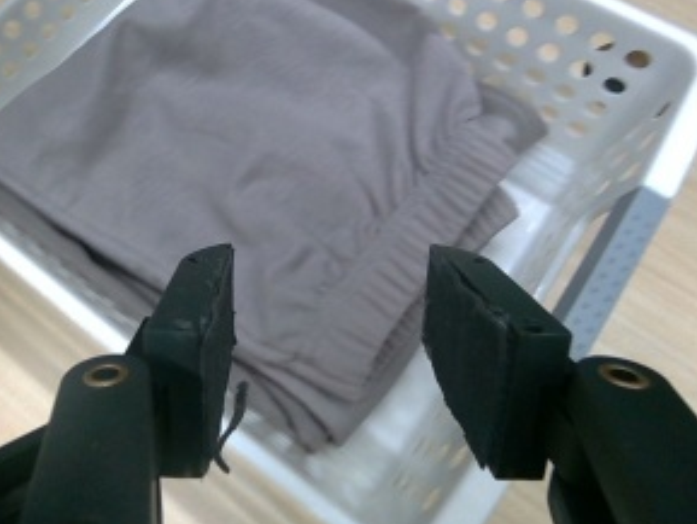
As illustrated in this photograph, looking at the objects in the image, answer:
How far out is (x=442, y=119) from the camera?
0.775 ft

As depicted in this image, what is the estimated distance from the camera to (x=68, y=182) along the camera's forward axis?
0.22 m

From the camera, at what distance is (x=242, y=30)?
0.25 meters

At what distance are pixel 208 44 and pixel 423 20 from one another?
10.3 centimetres

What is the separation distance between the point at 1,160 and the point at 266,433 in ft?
0.56

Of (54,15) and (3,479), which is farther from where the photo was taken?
(54,15)

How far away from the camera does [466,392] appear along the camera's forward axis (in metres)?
0.09

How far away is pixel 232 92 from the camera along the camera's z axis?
25.1 centimetres

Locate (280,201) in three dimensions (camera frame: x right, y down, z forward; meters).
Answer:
(-0.030, -0.027, 0.231)

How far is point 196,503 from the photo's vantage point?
220 mm

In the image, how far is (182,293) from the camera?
0.267 ft

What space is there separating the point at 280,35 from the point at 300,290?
0.421 ft

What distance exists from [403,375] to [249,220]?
98 mm

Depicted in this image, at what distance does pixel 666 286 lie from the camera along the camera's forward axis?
265 millimetres

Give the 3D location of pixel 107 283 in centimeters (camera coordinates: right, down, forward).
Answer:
(-10.6, 1.0, 21.9)

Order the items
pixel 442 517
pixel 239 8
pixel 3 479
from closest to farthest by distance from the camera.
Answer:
pixel 3 479, pixel 442 517, pixel 239 8

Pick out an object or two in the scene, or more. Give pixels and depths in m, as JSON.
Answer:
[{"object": "garment", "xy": [254, 141], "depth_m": 0.242}]

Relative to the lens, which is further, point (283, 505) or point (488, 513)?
point (283, 505)
